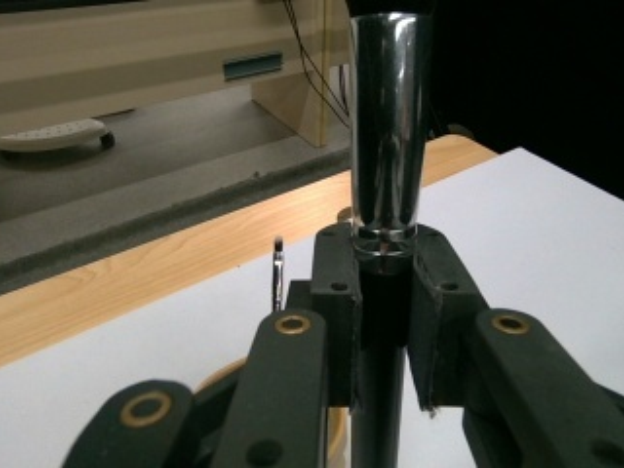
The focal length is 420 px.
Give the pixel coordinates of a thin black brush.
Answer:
(275, 273)

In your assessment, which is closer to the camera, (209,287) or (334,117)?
(209,287)

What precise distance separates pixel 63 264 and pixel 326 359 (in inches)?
54.70

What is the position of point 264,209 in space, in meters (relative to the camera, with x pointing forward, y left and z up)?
(0.462, 0.051, 0.026)

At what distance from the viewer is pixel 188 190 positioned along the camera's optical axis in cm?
153.0

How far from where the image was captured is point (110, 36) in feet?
3.763

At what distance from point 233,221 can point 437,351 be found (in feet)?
1.265

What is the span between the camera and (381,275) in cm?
9.0

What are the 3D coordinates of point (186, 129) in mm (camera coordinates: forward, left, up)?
(1869, 544, 454)

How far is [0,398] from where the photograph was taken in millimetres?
277

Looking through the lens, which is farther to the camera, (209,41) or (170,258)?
(209,41)

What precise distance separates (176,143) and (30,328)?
1.543 metres

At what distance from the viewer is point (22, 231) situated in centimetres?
135.6

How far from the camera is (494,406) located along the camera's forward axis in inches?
2.53

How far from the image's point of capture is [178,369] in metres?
0.293

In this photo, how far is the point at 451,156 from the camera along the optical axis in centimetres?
55.3

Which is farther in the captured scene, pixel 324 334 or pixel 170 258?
pixel 170 258

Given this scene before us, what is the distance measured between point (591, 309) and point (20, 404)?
0.418 meters
